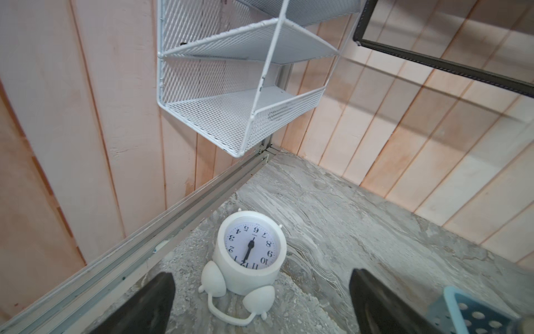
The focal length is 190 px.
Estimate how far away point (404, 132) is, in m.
0.41
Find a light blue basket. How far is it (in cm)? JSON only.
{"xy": [457, 313], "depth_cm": 16.9}
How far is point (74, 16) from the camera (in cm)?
14.5
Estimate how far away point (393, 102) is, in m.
0.40
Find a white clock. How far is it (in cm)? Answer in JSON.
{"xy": [251, 246], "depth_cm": 22.6}
